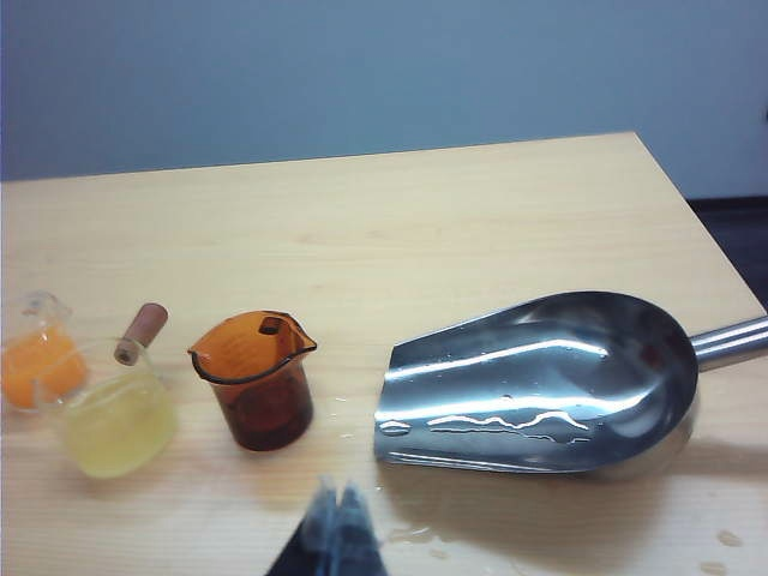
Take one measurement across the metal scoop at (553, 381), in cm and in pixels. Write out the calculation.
Real size ≈ 16.1 cm
Edges: (385, 373), (697, 389)
Size in pixels = √((697 - 385)² + (389 - 373)²) = 312 px
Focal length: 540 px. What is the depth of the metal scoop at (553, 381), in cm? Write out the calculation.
Depth = focal length · real size / size in pixels = 540 · 16.1 / 312 = 27.9 cm
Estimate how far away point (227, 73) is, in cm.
113.2
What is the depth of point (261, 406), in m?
0.292
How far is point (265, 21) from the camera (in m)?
1.070
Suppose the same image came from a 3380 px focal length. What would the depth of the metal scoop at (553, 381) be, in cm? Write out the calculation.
Depth = focal length · real size / size in pixels = 3380 · 16.1 / 312 = 174.4 cm
